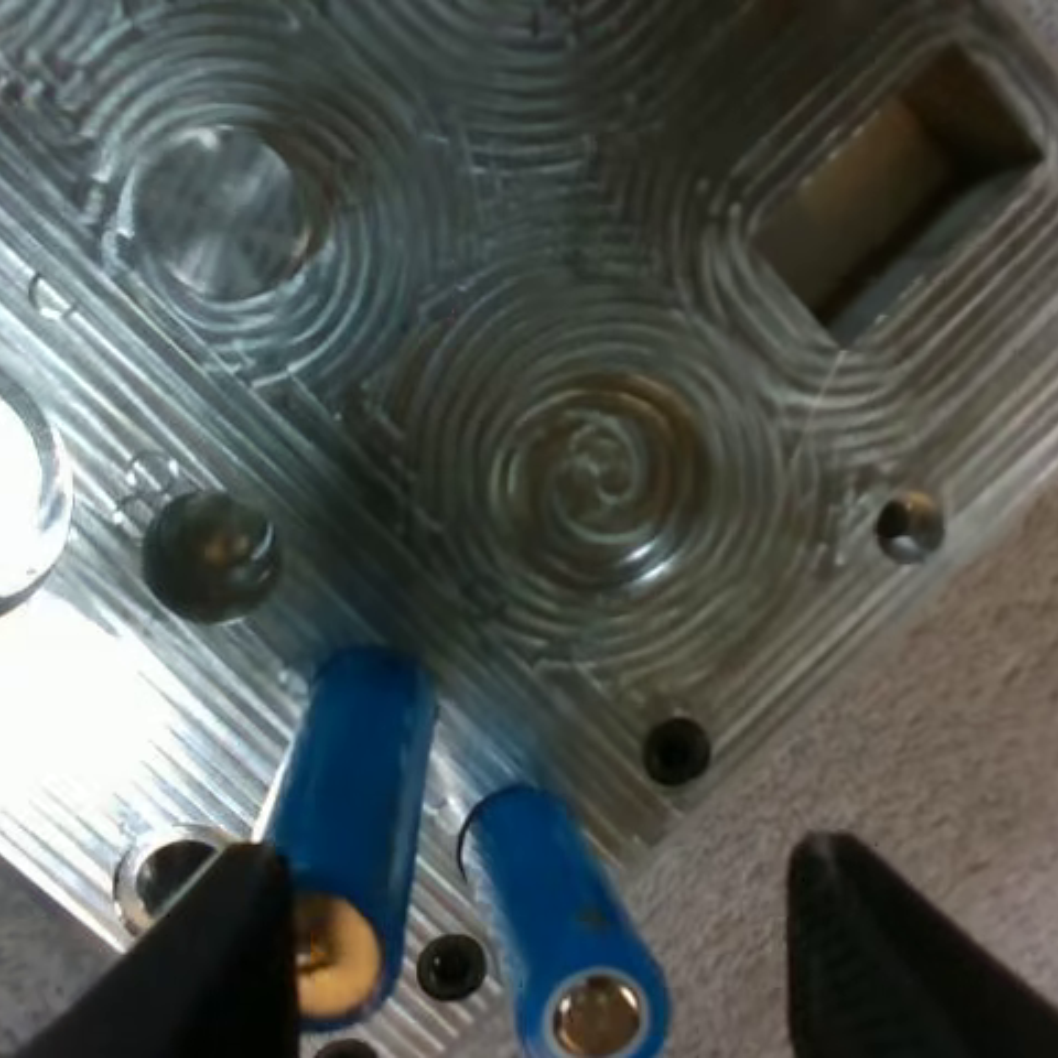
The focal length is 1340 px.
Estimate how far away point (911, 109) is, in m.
0.190
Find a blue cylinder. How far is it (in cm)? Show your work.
Pixel: (587, 979)
Edge pixels: (501, 948), (622, 908)
Span in the image = sqrt((622 - 501)**2 + (948 - 908)**2) = 127 px
Actual span ~ 1.5 cm
Depth = focal length * actual span / span in the image = 1340 * 1.5 / 127 = 15.8 cm
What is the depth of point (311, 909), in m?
0.136
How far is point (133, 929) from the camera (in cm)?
19.0
